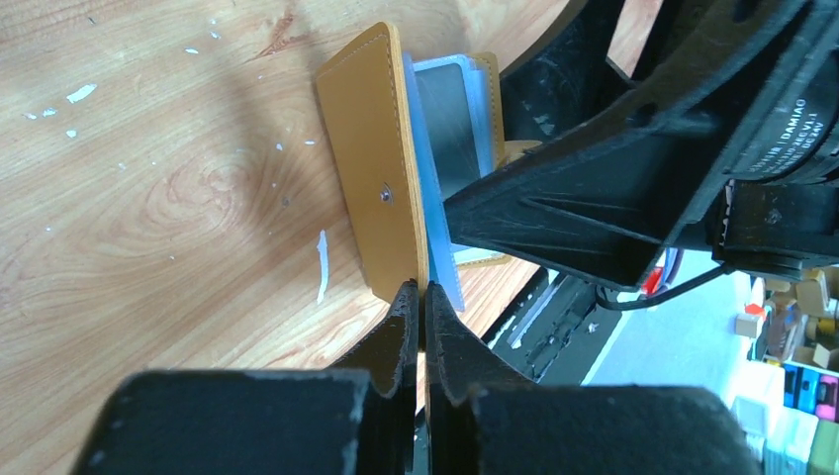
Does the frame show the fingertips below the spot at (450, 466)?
No.
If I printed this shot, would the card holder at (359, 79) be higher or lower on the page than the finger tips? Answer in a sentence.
The card holder at (359, 79) is higher in the shot.
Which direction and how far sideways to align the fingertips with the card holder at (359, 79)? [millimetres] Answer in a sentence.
The horizontal offset in the image from the tool tip to the card holder at (359, 79) is 22 mm left.
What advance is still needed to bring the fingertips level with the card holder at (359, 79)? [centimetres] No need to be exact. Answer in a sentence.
The approach-axis offset between the TCP and the card holder at (359, 79) is 6 cm.
